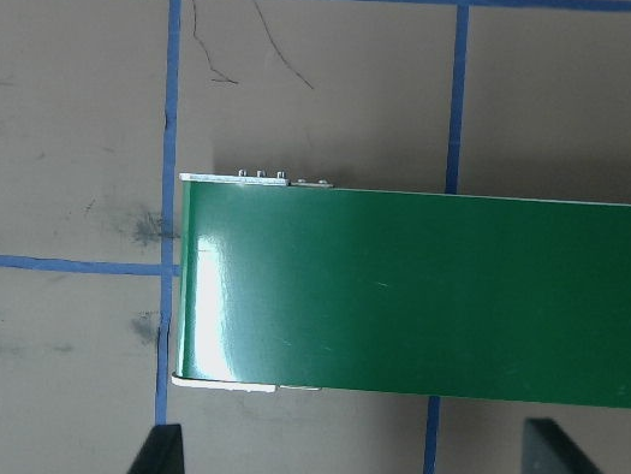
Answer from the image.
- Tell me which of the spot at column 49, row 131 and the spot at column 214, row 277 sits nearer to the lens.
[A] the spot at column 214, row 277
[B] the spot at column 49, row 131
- [A] the spot at column 214, row 277
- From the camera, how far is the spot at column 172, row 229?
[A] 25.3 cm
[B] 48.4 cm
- [B] 48.4 cm
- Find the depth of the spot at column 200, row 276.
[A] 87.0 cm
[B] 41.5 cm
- [B] 41.5 cm
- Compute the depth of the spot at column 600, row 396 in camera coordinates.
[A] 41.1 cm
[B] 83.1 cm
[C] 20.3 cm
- [A] 41.1 cm
